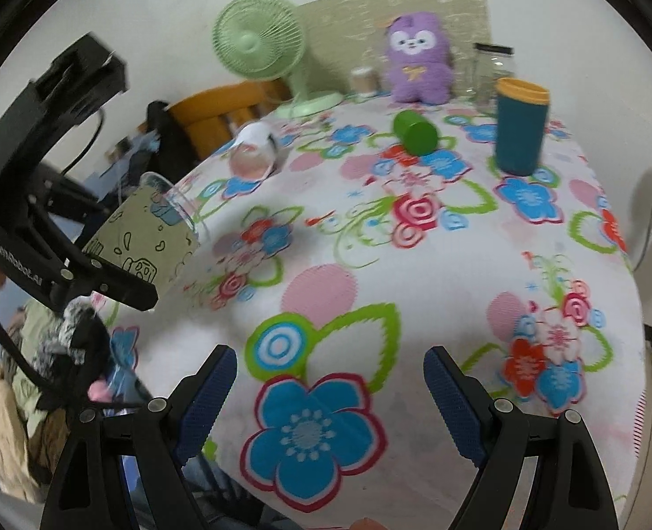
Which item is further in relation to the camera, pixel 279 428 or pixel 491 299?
pixel 491 299

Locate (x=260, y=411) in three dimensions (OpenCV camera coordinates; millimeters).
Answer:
(-43, 93, 152)

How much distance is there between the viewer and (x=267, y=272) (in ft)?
0.767

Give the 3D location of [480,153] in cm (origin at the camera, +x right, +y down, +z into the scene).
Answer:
(19.7, -14.6, 28.7)

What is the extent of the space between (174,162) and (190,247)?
3.247 feet

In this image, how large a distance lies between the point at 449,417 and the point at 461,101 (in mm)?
590

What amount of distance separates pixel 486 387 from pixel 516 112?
25.5cm

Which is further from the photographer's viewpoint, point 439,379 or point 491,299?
point 491,299

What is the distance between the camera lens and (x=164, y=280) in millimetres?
147

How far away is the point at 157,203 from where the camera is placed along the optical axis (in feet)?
0.460

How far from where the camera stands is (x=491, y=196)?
0.751 feet

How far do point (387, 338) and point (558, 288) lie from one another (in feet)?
0.458

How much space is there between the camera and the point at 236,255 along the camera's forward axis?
26.3 centimetres

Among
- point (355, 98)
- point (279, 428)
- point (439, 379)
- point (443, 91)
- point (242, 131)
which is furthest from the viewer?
point (355, 98)

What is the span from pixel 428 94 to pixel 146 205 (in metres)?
0.520

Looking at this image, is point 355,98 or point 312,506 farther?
point 355,98

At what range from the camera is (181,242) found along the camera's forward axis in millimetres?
154

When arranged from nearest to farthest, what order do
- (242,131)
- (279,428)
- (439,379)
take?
1. (439,379)
2. (279,428)
3. (242,131)

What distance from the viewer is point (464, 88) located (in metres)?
0.450

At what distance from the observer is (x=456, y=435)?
71mm

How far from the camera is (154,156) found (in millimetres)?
830

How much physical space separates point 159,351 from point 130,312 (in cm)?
9.2

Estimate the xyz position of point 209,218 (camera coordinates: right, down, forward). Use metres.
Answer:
(-0.154, -0.063, 0.333)
